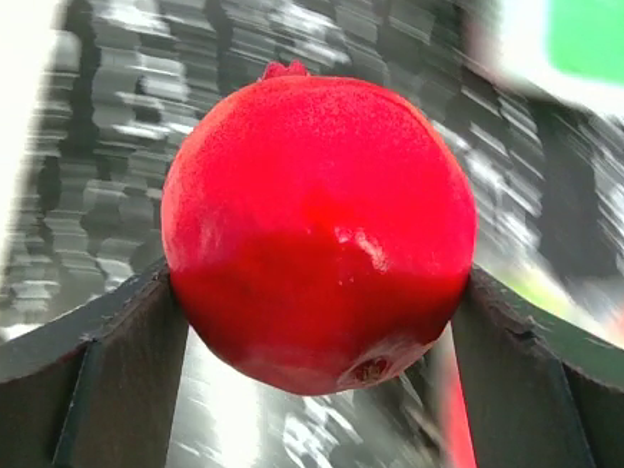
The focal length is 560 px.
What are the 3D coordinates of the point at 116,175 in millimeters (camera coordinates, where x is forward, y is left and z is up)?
(381, 132, 40)

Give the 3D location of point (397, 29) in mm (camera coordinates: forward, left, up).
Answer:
(452, -71, 170)

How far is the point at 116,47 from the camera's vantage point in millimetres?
381

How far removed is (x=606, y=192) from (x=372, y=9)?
0.29 meters

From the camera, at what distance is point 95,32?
376mm

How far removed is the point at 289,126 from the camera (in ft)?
0.36

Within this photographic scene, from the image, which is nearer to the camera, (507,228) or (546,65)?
(546,65)

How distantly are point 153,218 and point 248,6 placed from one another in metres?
0.17

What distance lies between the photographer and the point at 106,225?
37.9 centimetres

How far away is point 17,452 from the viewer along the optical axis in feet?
0.22

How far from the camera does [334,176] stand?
106 millimetres

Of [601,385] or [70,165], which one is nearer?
[601,385]

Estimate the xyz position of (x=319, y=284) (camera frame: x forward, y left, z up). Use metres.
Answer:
(0.107, -0.002, -0.009)

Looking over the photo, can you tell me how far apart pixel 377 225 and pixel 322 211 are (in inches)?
0.42

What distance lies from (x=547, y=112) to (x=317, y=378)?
46.2 cm

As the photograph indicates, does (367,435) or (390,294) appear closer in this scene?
(390,294)

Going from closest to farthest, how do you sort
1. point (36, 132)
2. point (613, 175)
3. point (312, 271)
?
1. point (312, 271)
2. point (36, 132)
3. point (613, 175)

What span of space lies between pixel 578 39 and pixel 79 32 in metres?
0.37

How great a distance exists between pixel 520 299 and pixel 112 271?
31.9 cm

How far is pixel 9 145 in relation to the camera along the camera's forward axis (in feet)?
1.17

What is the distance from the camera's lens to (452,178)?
12.0 centimetres

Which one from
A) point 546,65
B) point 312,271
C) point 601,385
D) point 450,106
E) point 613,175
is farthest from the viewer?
point 613,175

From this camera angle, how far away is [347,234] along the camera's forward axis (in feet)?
0.34
